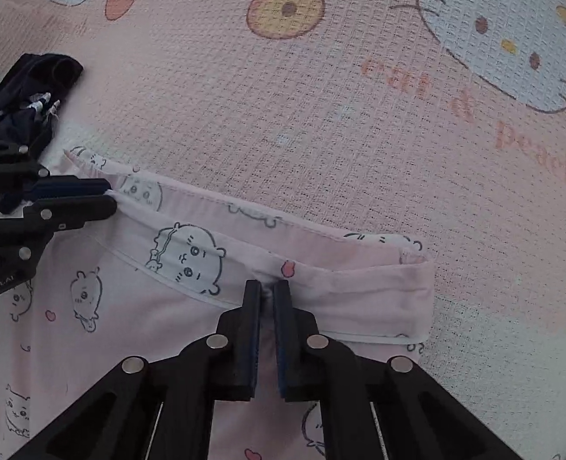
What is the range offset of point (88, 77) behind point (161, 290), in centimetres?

about 8.5 cm

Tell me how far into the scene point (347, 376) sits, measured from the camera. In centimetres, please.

about 6.3 cm

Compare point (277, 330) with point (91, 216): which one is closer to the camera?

point (277, 330)

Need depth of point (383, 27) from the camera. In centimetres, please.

about 13.3 cm

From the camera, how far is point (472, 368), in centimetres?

about 10.1 cm

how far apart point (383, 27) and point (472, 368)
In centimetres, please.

about 20.5 cm

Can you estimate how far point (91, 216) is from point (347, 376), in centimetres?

about 14.9 cm

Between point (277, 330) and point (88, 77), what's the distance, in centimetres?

about 31.6 cm

